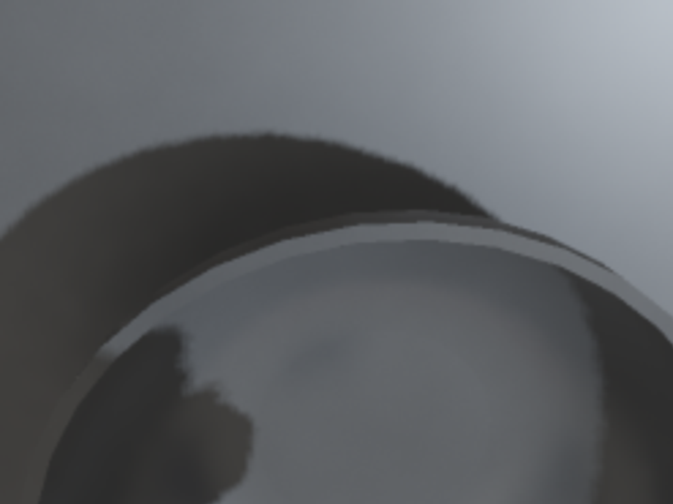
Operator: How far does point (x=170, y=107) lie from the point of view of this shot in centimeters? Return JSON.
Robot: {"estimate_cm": 18}
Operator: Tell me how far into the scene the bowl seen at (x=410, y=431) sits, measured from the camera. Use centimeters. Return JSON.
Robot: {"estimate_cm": 21}
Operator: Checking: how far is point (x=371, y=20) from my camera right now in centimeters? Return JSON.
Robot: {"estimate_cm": 17}
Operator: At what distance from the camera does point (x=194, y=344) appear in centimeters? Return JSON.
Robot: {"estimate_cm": 19}
